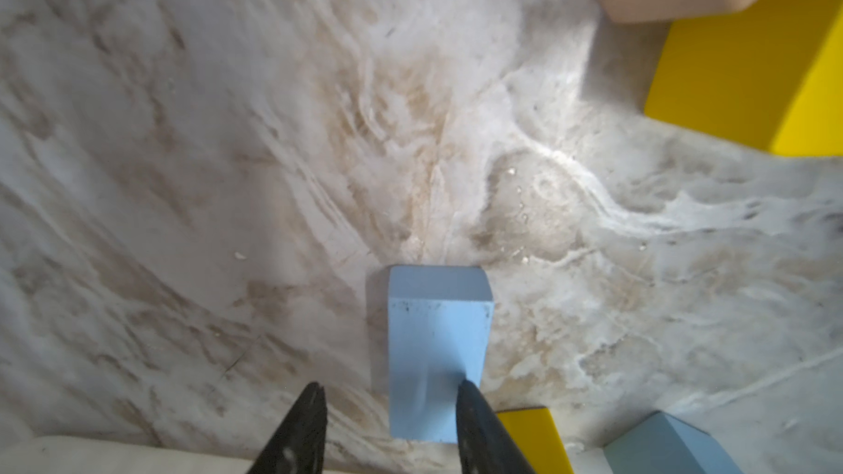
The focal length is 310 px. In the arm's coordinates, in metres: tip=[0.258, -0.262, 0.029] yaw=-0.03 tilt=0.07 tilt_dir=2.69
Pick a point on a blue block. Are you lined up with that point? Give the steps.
Blue block: pixel (434, 346)
Where the gripper would land: (393, 391)
Error right in the picture ≈ 0.011 m
Error up in the picture ≈ 0.018 m
Picture right, in the arm's axes = (cos(yaw), sin(yaw)) = (cos(-0.03), sin(-0.03)) = (1.000, -0.030)
Picture up, in the arm's axes = (-sin(yaw), cos(yaw)) = (0.030, 1.000)
Move = error right × picture right + error up × picture up = 0.011 × (1.000, -0.030) + 0.018 × (0.030, 1.000) = (0.012, 0.018) m
Goal = tip + move = (0.258, -0.262) + (0.012, 0.018) = (0.270, -0.244) m
Length of the move = √(0.012² + 0.018²) = 0.022 m
Lined up (within 0.02 m)? 0.022 ≥ 0.02, so no
